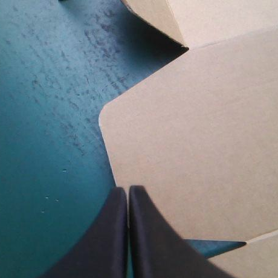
Is the gripper going to be short of the board seen at column 223, row 133 even after moving 40 cm in the direction it points?
=> No.
Is the board seen at column 223, row 133 to the gripper's left or to its right?
=> right
